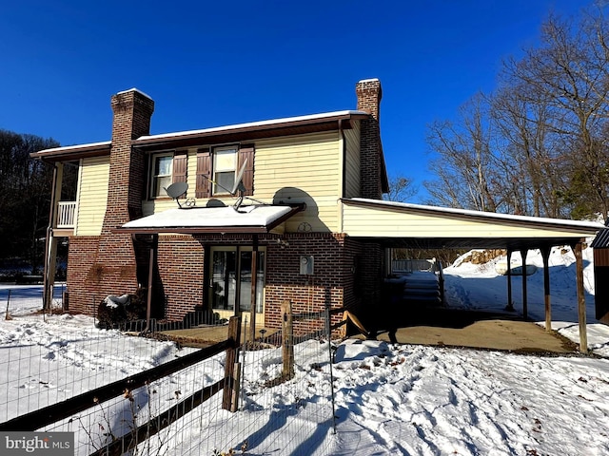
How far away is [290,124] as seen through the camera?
378 inches

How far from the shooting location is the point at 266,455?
11.3 feet

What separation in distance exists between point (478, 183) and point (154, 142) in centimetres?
3059

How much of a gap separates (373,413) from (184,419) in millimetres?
2377

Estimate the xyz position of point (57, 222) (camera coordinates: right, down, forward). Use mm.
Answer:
(-9326, -198, 13234)

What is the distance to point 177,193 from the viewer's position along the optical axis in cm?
1041

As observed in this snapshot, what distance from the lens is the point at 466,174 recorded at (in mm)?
34062

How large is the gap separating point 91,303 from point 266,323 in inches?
245

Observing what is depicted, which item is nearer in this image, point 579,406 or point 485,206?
point 579,406

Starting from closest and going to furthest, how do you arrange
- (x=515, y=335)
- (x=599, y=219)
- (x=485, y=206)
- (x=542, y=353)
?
1. (x=542, y=353)
2. (x=515, y=335)
3. (x=599, y=219)
4. (x=485, y=206)

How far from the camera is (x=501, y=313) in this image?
1383 centimetres

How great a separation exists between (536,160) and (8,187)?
174 ft

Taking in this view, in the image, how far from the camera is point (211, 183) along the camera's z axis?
1098 centimetres

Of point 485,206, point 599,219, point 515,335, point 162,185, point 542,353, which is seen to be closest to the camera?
point 542,353

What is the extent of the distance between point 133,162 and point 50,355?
6.66 meters

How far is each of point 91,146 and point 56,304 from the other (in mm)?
6228

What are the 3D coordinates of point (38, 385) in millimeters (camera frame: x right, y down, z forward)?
(-4115, 2437, 5422)

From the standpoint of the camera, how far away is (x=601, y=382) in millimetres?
6125

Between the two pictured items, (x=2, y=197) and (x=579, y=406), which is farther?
(x=2, y=197)

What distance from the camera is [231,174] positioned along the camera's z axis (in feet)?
35.7

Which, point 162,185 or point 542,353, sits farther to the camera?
point 162,185

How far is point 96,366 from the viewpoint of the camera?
21.3 ft

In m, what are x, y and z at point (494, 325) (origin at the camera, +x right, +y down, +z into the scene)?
(6.01, 3.09, 11.10)
